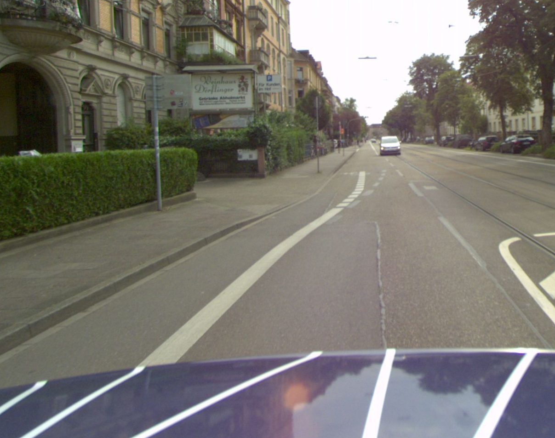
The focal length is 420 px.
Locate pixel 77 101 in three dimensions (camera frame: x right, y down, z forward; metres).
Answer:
(-6.71, -4.31, 16.82)

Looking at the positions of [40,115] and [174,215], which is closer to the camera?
[174,215]

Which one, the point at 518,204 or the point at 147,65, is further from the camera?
the point at 147,65

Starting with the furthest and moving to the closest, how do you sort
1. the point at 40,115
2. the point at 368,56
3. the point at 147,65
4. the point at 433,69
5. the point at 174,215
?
the point at 433,69
the point at 368,56
the point at 147,65
the point at 40,115
the point at 174,215

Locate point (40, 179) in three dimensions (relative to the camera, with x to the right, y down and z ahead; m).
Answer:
(-3.31, -0.68, 7.40)

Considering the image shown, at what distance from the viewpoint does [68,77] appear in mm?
16252

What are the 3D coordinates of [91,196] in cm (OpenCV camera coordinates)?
(-302, -48, 845)

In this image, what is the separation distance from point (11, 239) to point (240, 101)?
1186 cm

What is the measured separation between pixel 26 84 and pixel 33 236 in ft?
37.5

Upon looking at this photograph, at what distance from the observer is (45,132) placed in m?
16.7

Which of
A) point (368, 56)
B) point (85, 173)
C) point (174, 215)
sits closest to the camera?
point (85, 173)

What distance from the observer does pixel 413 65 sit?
5959 cm

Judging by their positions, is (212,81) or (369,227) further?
(212,81)

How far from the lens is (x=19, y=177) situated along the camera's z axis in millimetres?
7076

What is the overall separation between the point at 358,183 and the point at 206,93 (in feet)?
24.4

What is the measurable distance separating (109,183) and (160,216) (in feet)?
5.83

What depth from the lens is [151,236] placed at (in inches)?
331

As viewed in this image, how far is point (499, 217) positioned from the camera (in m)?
7.63

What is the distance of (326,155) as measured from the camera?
38.1 meters

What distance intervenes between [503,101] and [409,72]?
31.0 m

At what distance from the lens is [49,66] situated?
15.4 meters

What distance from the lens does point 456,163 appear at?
71.9 feet

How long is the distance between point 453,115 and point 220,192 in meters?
46.5
